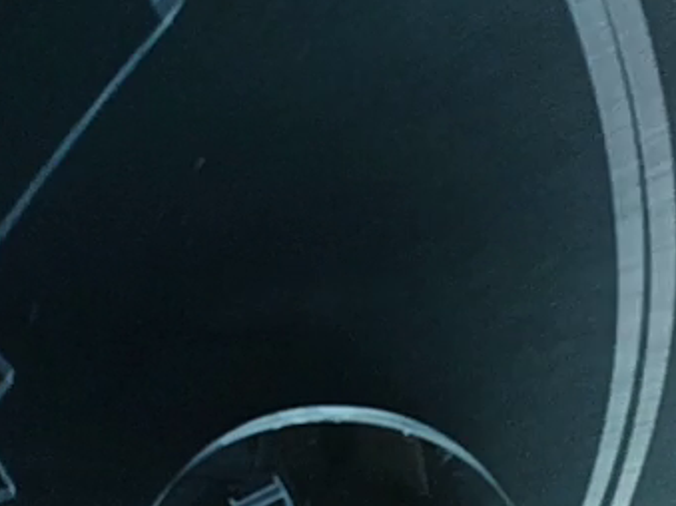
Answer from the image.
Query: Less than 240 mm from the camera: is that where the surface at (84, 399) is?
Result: yes
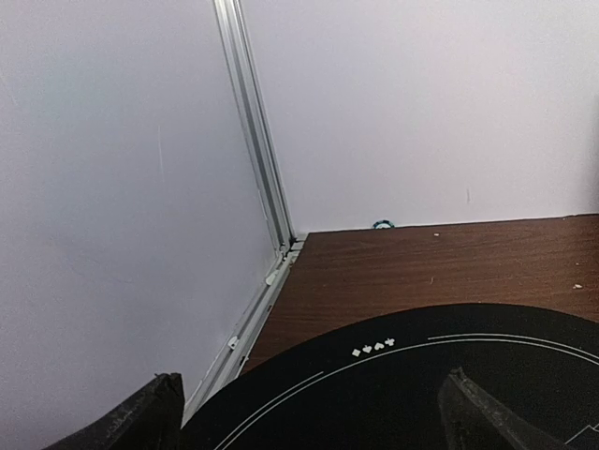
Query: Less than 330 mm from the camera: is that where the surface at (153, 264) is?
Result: yes
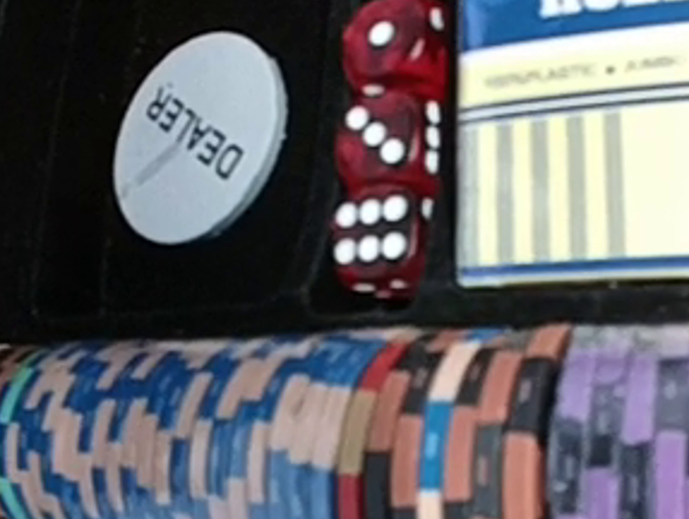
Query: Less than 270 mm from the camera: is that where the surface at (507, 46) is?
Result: yes
